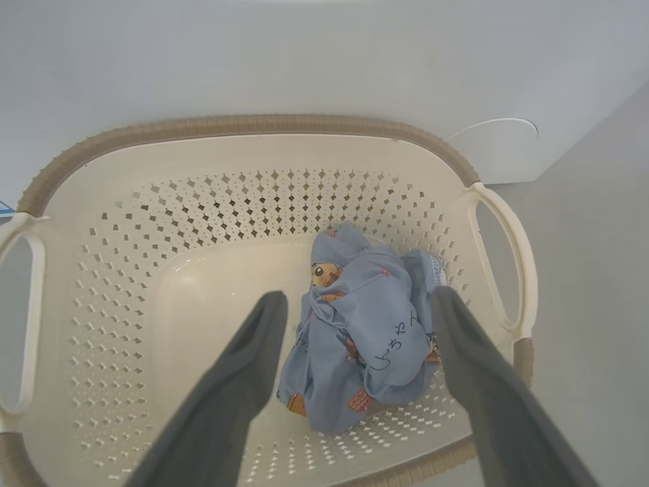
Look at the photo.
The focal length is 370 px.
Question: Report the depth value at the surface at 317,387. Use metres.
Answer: 0.271

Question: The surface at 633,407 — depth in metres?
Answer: 0.327

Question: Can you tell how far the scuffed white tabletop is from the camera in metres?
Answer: No scuffed white tabletop in view.

